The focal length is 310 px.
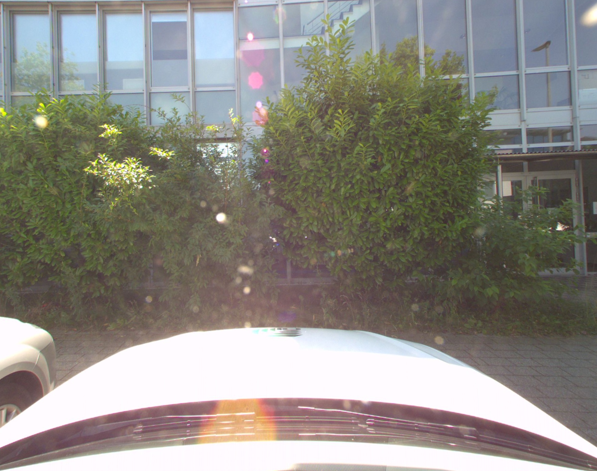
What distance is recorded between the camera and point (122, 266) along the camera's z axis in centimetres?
398

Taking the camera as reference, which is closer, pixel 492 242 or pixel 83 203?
pixel 83 203

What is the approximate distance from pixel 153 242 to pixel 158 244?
0.28m

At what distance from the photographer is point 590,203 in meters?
8.16

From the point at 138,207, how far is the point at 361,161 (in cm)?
273

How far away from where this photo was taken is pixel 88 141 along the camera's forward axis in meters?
3.79

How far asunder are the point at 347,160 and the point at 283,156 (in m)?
0.91

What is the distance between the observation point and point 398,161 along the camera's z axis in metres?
3.73

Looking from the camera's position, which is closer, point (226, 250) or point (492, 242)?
point (226, 250)

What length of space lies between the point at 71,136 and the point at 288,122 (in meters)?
2.87

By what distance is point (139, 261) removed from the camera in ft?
13.4

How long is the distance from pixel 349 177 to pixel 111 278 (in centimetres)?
361

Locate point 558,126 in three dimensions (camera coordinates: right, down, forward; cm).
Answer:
(654, -274, 817)

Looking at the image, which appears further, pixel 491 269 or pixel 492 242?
pixel 491 269

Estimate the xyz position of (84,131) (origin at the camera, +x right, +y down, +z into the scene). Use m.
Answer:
(-2.80, -1.34, 3.68)

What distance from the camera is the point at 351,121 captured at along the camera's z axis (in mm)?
3821

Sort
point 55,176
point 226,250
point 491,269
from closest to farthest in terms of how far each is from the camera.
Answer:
point 226,250 < point 55,176 < point 491,269

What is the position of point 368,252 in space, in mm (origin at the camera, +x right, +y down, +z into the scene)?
(926, 219, 4253)

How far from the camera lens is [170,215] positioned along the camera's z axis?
419 centimetres

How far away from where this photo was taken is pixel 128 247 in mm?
4036

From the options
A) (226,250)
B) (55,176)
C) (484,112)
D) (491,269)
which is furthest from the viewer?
(491,269)

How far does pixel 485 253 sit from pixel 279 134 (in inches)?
135

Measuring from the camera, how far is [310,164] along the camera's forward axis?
3711mm
